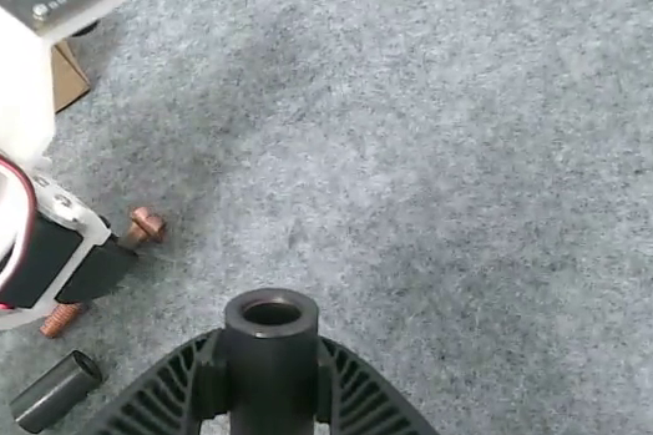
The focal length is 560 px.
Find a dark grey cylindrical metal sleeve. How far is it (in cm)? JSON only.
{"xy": [49, 399], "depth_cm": 23.2}
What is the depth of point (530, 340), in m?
0.216
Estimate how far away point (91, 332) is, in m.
0.258
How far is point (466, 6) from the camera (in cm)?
28.8
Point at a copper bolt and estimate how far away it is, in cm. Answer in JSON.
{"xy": [62, 322], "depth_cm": 25.4}
